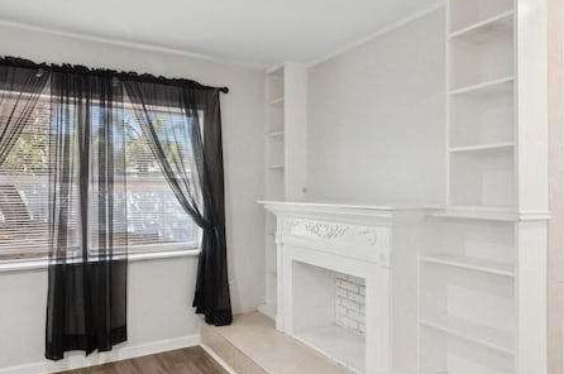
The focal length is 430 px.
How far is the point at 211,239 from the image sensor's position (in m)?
3.78

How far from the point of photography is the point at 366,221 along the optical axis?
8.64ft

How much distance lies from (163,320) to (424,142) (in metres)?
2.57

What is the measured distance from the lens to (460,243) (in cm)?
252

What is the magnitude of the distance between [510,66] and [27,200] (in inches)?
129

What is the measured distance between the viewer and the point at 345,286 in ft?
11.5

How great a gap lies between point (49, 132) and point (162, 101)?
90 cm

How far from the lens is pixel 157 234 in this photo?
12.1 ft

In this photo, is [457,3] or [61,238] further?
[61,238]

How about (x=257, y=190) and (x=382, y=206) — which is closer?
(x=382, y=206)

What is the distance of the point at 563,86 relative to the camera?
226cm

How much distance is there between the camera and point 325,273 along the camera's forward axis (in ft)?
11.9

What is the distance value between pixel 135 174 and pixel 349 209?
1.85 meters

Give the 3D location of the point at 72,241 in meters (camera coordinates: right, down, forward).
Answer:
(-1.58, 0.42, 3.24)

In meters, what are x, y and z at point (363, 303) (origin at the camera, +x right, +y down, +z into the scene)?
(0.62, 0.89, 3.28)

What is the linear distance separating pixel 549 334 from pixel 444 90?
1468 millimetres

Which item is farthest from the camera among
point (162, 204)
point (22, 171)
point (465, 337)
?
point (162, 204)

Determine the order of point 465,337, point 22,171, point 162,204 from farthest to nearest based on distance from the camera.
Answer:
point 162,204, point 22,171, point 465,337

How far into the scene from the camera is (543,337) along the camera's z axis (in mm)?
2135

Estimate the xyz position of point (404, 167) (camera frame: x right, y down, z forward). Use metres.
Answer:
(0.84, -0.13, 2.99)

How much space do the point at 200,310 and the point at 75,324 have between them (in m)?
1.00

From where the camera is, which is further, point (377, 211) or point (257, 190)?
point (257, 190)

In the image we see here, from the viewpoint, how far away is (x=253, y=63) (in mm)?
4055
